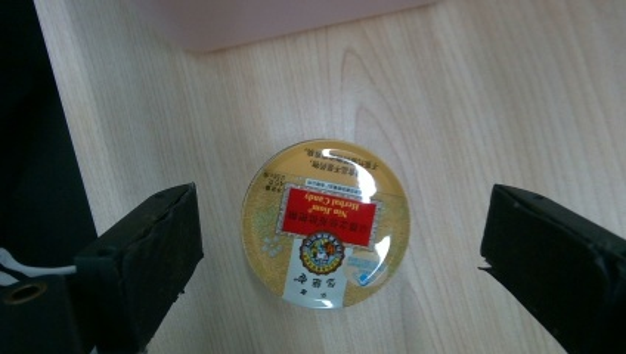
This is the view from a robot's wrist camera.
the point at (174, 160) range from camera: 149 millimetres.
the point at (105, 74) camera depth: 146 millimetres.
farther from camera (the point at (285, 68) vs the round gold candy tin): The point at (285, 68).
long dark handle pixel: Can't see any long dark handle.
